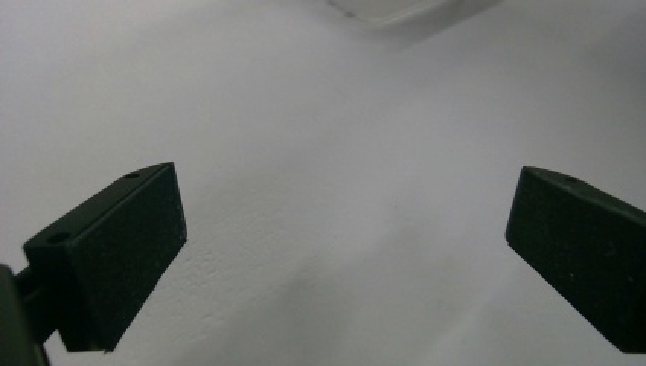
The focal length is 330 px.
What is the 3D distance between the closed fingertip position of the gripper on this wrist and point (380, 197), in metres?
0.058

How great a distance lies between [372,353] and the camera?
125 mm

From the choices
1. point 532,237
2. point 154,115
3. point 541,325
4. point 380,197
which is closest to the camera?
point 532,237

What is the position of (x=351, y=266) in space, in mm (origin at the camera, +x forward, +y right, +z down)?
(145, 12, 36)

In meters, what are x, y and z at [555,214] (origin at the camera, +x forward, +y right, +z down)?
(0.076, 0.053, 0.007)

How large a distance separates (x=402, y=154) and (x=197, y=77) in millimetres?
146

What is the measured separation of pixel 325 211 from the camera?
0.162m

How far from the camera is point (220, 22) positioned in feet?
0.866

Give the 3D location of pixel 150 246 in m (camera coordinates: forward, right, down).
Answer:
(0.077, -0.041, 0.015)

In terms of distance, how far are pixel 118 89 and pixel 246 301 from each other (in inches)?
6.67

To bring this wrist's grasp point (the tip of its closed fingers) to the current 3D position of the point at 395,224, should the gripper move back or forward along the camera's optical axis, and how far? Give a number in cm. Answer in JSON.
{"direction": "forward", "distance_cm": 4.6}

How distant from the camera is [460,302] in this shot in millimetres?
136

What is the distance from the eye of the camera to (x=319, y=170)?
0.579 feet

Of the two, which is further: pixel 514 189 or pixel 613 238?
pixel 514 189

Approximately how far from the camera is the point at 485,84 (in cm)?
22.1

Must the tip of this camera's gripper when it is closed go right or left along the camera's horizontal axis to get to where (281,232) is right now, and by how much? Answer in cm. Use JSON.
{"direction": "left", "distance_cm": 3.0}

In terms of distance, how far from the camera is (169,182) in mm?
87

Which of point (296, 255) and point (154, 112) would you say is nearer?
point (296, 255)

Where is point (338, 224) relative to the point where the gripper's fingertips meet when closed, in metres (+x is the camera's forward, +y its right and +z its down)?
(0.046, -0.002, 0.018)

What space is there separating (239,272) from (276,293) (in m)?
0.019

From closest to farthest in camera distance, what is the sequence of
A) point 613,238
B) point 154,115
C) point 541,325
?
point 613,238
point 541,325
point 154,115

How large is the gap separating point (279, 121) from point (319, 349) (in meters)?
0.126

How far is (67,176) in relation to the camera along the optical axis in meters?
0.173

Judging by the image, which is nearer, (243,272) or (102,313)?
(102,313)

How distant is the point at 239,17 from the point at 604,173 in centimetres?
27.1

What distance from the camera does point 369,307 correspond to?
5.32 inches

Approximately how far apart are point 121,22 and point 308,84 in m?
0.173
